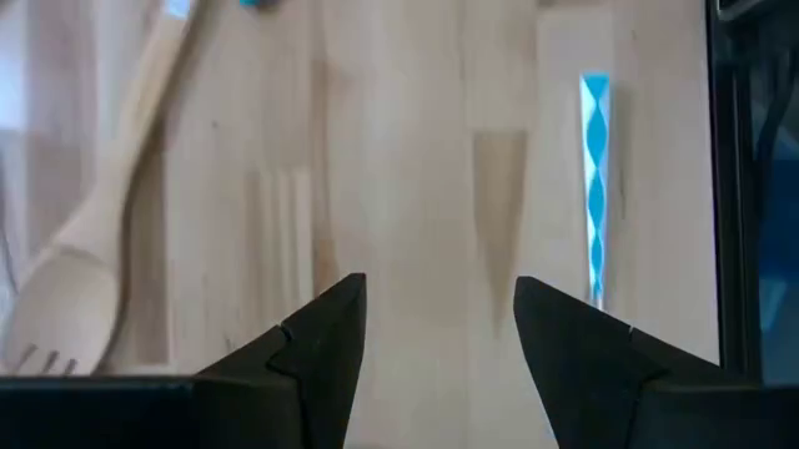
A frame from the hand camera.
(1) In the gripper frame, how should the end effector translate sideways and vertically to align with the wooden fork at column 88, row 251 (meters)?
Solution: left: 0.194 m / down: 0.037 m
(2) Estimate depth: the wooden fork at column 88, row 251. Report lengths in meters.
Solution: about 0.233 m
